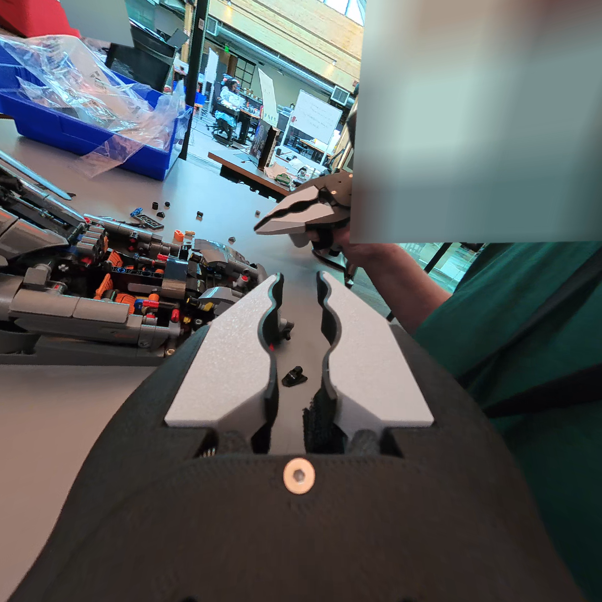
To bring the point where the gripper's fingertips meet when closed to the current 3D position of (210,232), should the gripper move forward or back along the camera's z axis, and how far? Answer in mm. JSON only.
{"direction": "forward", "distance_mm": 215}

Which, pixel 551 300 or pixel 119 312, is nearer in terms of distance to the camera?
pixel 119 312

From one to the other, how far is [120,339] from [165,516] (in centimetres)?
14.4

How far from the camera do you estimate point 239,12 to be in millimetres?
4964

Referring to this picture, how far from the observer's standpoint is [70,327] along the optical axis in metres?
0.140

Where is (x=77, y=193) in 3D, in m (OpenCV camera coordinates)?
(-0.271, -0.130, 0.306)

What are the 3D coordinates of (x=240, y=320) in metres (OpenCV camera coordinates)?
(-0.023, 0.008, 0.096)

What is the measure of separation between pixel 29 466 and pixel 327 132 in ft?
19.365

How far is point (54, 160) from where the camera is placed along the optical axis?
346 mm

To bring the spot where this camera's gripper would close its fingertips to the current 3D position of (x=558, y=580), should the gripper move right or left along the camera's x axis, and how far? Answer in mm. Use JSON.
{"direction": "right", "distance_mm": 41}

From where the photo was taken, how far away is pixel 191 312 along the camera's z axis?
0.619 ft

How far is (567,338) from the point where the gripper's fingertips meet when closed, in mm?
174

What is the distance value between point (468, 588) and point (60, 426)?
17.9 cm

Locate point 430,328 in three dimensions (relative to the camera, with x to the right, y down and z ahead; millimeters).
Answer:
(134, 28, 261)

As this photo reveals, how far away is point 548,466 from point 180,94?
1.957 feet

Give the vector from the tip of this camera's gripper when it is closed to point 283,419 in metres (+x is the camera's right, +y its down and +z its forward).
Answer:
(-0.013, 0.102, 0.033)

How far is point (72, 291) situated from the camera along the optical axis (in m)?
0.170

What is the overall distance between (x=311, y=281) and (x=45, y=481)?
1.029 feet

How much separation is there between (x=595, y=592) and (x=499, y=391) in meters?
0.093

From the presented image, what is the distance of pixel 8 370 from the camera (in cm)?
14.2

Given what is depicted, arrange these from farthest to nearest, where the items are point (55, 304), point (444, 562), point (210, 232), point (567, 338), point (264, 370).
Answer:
point (210, 232), point (567, 338), point (55, 304), point (264, 370), point (444, 562)

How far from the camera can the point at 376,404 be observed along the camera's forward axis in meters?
0.066

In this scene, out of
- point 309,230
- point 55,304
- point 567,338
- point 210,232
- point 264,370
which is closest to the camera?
point 264,370

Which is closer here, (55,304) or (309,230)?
(55,304)

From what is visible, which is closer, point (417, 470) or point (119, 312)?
point (417, 470)

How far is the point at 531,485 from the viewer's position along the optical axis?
15.1cm

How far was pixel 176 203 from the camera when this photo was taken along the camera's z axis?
39.9 centimetres
